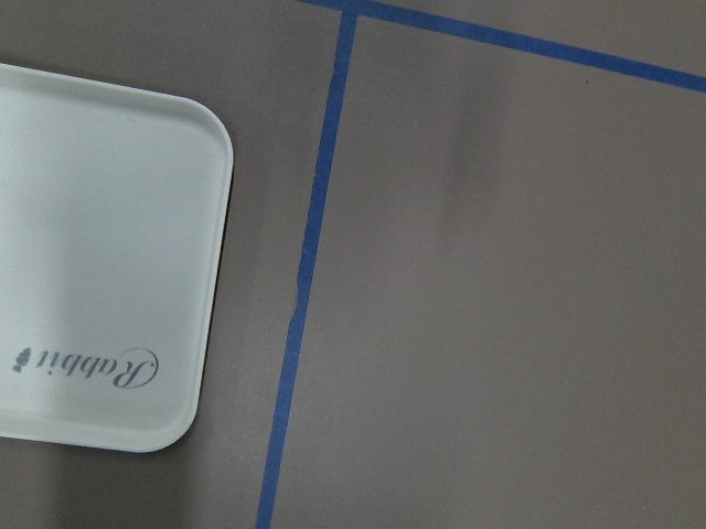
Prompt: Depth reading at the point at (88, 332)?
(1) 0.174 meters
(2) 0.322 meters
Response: (2)

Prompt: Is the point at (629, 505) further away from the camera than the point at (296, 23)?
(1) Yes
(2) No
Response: (1)

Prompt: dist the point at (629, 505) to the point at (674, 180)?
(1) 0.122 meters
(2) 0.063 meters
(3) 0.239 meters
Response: (3)

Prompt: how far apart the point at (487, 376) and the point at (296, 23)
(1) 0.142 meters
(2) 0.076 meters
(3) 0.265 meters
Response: (3)

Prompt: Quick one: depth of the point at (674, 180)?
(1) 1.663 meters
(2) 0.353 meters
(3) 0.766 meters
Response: (2)

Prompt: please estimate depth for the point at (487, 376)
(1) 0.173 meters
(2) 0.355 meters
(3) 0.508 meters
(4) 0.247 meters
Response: (2)

